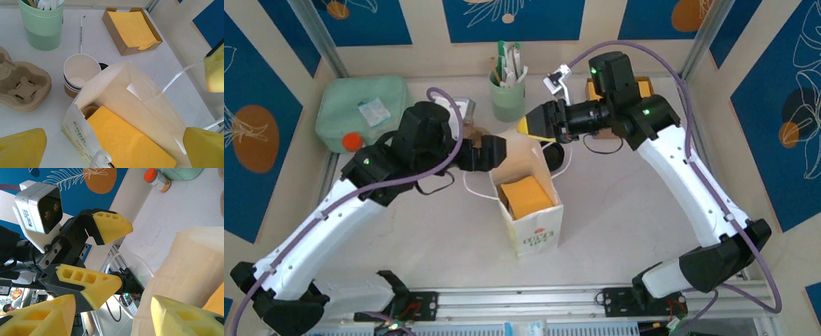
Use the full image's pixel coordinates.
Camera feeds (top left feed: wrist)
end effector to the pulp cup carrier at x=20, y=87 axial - 23.4 cm.
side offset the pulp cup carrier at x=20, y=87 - 23.3 cm to the left.
